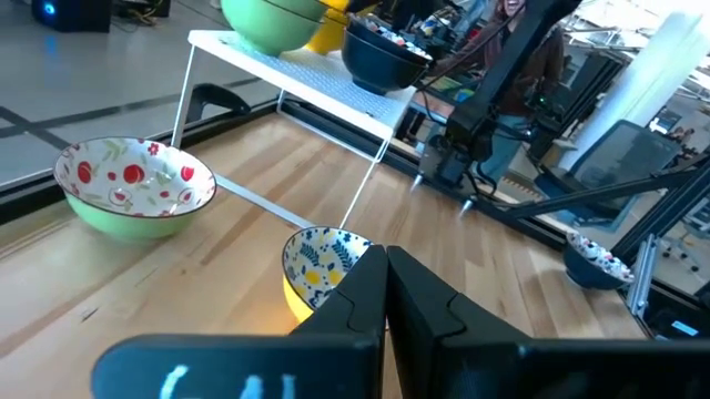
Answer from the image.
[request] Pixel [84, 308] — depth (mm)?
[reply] 249 millimetres
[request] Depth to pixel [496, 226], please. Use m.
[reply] 0.683 metres
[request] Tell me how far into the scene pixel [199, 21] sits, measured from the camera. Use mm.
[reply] 4308 millimetres
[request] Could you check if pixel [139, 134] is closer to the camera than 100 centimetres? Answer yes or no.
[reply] no
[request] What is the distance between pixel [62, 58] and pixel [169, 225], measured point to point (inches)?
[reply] 114.9 inches
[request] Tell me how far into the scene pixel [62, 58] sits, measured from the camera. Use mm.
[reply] 2363 millimetres
